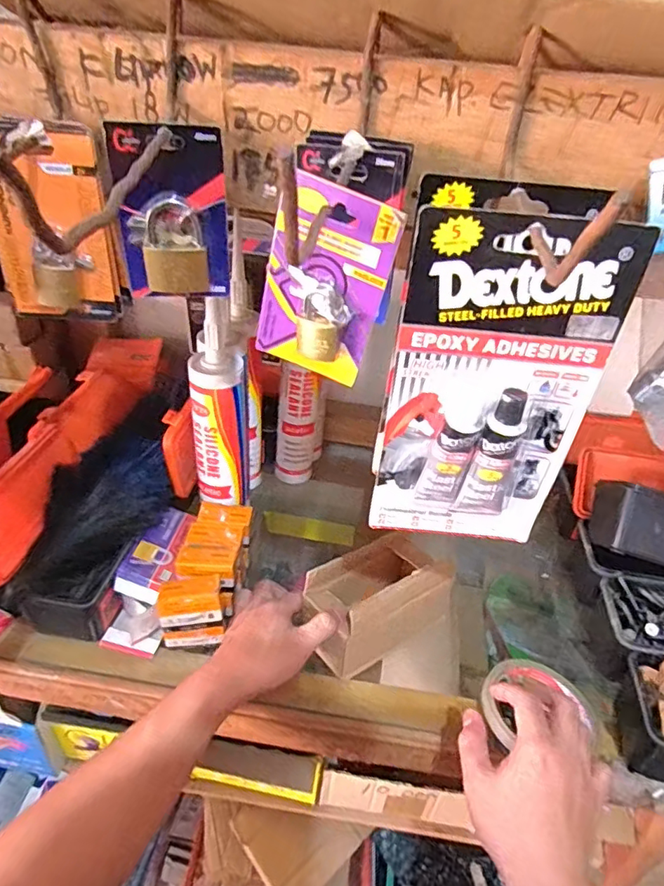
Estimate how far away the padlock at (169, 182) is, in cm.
30.4
